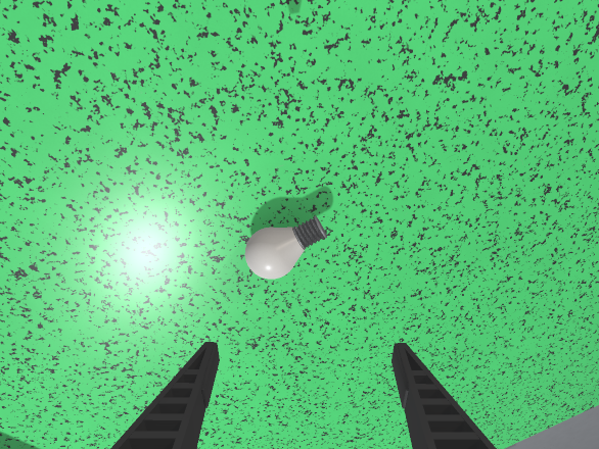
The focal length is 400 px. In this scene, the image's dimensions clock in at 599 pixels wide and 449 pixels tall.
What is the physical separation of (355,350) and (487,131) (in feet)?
0.689

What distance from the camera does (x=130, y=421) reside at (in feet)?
1.167

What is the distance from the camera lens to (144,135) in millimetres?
231

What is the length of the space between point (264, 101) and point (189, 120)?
0.044m

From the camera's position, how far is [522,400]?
17.31 inches

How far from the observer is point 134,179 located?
24.3 cm

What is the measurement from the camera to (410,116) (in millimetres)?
248

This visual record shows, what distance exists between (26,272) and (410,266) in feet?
0.883

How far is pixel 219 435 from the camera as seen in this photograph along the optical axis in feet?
1.266

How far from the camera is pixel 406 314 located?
338 millimetres

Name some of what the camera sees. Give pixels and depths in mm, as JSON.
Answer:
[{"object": "bulb", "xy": [281, 247], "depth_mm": 249}]

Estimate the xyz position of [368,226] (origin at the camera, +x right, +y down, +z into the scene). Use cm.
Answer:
(5.0, 0.1, 28.5)

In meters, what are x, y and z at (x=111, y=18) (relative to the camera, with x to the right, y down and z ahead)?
(-0.091, -0.099, 0.201)

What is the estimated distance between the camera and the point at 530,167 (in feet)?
0.918

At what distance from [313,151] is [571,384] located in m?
0.422
